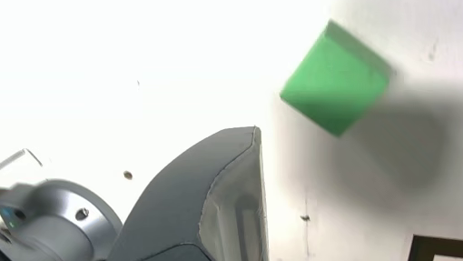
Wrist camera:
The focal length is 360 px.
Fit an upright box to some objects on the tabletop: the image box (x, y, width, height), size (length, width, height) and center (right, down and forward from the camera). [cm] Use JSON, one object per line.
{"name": "green cube", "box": [281, 22, 109, 114], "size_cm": [4.1, 4.0, 4.0], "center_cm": [5.7, -3.1, 19.5]}

